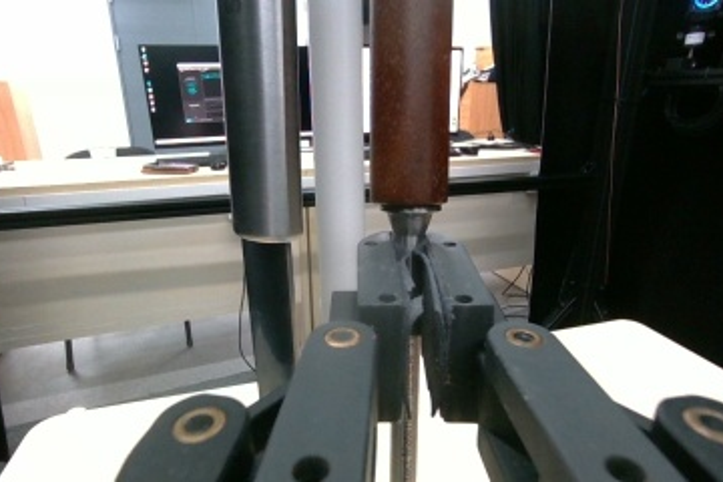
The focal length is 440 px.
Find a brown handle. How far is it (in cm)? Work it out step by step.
Location: (412, 23)
Opposite edges: (373, 103), (447, 104)
Size in pixels = √((447 − 373)² + (104 − 103)²) = 74 px
Real size ≈ 1.7 cm
Distance = focal length × real size / size in pixels = 440 × 1.7 / 74 = 10.1 cm
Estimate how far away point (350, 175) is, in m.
0.160
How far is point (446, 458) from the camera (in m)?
0.405
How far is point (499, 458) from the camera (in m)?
0.071
